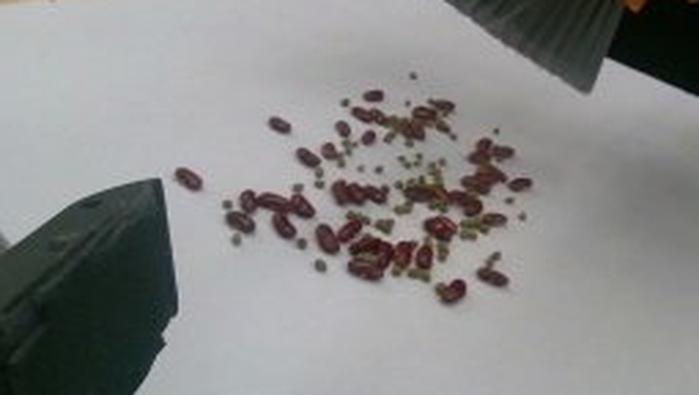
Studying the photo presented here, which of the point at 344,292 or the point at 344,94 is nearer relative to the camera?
the point at 344,292

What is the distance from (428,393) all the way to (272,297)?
0.07m

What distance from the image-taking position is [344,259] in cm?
27.2

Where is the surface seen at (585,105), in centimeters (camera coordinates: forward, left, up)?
(47.3, -19.4, 7.6)

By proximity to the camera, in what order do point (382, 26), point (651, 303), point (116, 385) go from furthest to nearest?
point (382, 26)
point (651, 303)
point (116, 385)

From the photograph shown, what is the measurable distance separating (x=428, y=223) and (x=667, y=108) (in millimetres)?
335

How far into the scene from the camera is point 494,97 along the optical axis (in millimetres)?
449

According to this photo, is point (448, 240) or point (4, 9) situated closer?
point (448, 240)

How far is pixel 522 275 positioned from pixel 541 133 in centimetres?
16.5

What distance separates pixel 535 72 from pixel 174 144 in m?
0.33

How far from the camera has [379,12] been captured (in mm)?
545

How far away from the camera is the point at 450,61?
0.49 m

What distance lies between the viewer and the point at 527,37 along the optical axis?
331mm

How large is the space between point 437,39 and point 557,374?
35.3 cm

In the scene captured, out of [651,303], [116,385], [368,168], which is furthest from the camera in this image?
[368,168]

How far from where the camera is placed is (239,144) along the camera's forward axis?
33.0 centimetres

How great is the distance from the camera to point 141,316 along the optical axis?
84mm

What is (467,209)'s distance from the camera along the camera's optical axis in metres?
0.32

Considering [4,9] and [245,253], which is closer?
[245,253]

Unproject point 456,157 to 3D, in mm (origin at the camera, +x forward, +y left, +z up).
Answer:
(365, -67, 25)

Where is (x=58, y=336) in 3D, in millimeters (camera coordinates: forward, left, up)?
(68, 32, -15)

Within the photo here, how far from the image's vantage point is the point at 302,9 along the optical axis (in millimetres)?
512

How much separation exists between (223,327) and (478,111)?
26.4 cm
